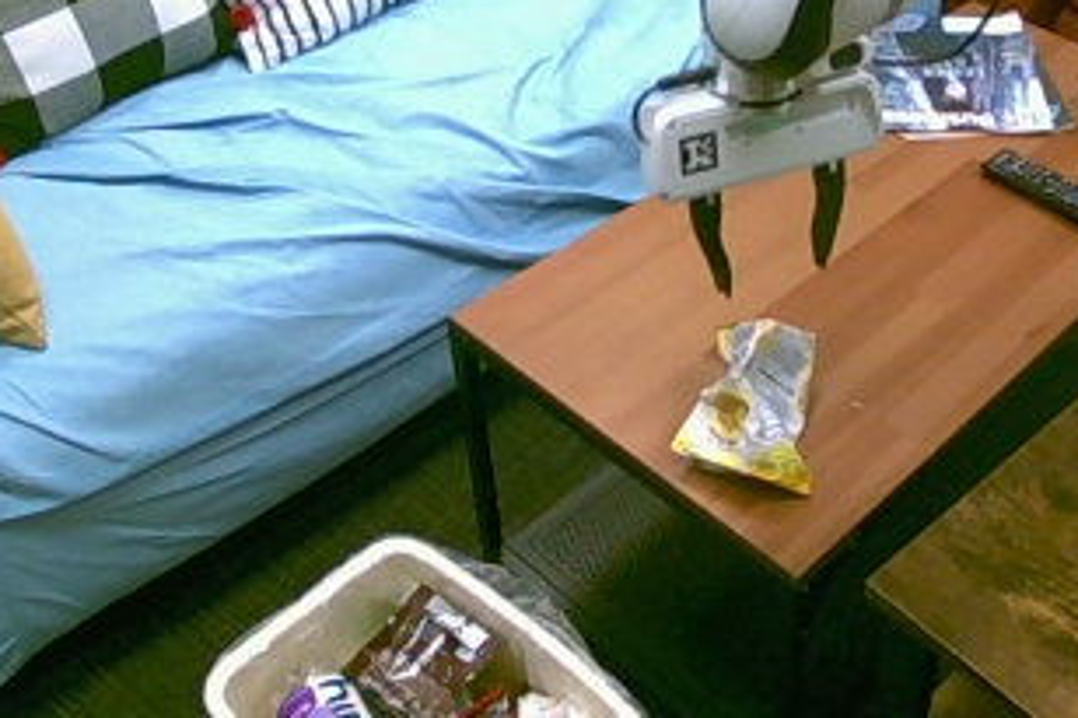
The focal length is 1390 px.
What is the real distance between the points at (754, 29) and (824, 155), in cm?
23.9
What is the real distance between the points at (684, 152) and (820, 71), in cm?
12.0
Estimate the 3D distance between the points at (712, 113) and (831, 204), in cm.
14.5
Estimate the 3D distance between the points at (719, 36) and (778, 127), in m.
0.186
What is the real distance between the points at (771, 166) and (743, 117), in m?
0.050
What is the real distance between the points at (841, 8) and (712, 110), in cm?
18.0
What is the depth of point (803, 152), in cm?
109.7
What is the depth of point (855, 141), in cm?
111.4
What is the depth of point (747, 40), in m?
0.895
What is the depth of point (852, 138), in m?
1.111
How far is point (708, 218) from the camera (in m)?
1.090
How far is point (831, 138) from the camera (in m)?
1.103
